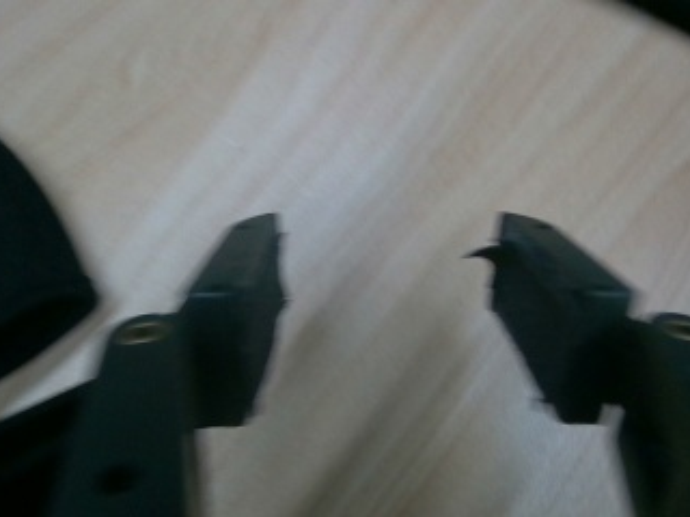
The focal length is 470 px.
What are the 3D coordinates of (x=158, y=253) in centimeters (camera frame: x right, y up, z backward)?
(-5.0, 0.1, -12.8)

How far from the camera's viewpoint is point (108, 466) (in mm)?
50

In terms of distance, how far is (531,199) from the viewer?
133 millimetres

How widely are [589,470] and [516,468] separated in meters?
0.017

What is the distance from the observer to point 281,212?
13.2 cm

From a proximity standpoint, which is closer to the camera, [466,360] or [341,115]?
[466,360]

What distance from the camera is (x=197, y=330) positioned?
0.238ft

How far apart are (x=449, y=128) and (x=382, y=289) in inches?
2.22

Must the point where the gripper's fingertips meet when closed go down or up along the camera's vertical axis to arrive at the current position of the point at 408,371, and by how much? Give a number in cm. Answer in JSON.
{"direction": "down", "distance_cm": 2.6}

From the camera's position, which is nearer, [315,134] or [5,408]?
[5,408]

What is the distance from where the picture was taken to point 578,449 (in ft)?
0.353

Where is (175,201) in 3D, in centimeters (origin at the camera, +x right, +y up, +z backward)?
(-4.8, 1.6, -13.4)

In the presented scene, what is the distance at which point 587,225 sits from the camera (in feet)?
0.425

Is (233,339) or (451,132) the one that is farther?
(451,132)

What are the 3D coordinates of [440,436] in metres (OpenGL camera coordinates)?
(0.023, -0.042, -0.109)

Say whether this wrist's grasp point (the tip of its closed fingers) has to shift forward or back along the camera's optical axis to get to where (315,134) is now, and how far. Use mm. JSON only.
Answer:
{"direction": "forward", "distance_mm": 31}

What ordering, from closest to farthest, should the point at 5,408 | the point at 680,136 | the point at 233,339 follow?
1. the point at 233,339
2. the point at 5,408
3. the point at 680,136

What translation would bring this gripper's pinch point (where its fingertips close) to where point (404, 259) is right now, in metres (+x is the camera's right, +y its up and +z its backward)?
(0.003, 0.002, -0.015)

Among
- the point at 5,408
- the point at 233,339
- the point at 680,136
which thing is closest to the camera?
the point at 233,339

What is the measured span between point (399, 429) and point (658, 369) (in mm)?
61

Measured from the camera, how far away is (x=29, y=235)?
11.8 cm

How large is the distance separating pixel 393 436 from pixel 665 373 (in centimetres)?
6.3

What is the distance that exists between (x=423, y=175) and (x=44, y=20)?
0.461 feet

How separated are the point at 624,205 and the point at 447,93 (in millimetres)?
63

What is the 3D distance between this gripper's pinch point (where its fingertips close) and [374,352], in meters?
0.023

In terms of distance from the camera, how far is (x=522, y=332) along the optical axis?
0.087 m

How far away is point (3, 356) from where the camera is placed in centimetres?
11.1
